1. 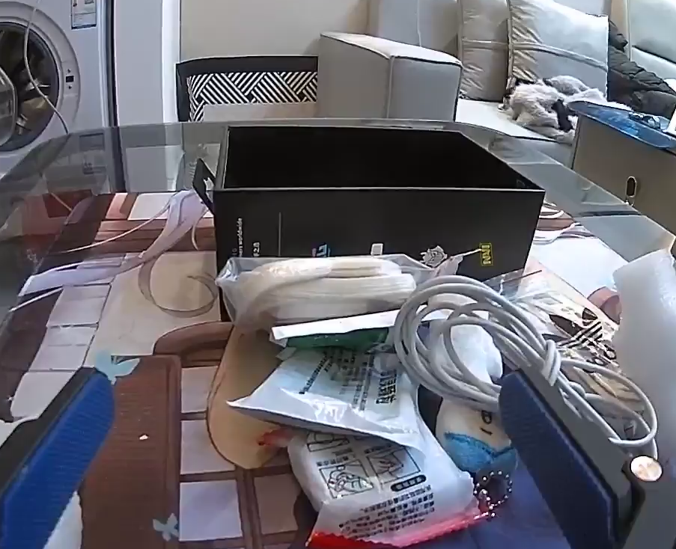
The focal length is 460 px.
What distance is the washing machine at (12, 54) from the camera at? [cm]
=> Roughly 84.7 cm.
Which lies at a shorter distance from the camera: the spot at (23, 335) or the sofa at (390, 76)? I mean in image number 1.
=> The spot at (23, 335).
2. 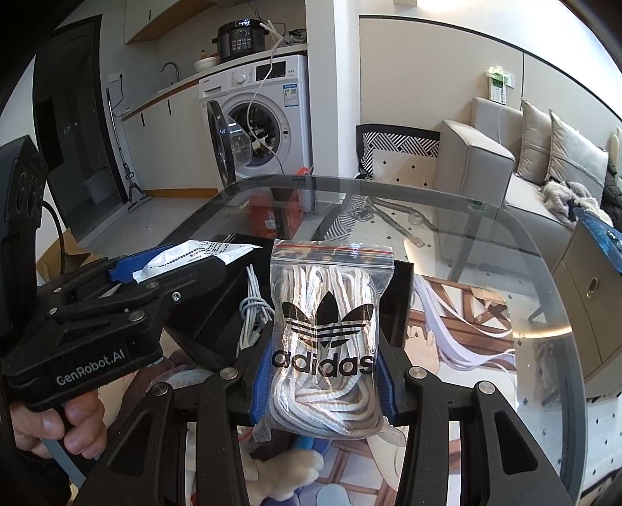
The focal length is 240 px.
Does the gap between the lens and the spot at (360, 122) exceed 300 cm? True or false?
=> False.
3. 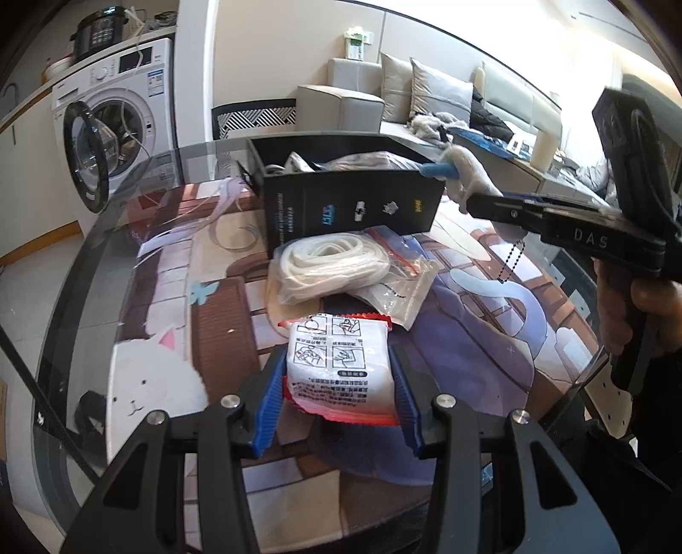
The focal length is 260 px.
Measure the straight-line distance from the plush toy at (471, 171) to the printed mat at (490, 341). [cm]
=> Roughly 13.0 cm.
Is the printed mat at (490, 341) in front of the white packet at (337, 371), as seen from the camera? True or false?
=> False.
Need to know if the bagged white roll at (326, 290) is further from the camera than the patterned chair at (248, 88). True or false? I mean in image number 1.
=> False.
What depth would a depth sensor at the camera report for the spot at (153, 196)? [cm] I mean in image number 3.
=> Roughly 28.8 cm.
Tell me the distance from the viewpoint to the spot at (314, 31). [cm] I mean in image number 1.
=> Roughly 153.0 cm.
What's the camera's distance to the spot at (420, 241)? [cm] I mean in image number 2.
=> Roughly 37.7 cm.
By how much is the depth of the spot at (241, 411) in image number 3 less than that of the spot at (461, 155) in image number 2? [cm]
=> 61.8 cm.
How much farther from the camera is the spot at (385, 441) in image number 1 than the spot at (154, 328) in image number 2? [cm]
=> 8.1 cm.
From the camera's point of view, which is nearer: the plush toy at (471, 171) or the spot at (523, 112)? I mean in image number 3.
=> The plush toy at (471, 171).
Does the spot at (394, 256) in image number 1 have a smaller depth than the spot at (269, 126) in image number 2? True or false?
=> True.
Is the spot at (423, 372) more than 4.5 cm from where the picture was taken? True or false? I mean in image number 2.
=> True.
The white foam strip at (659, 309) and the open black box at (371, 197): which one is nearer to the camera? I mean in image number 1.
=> The white foam strip.
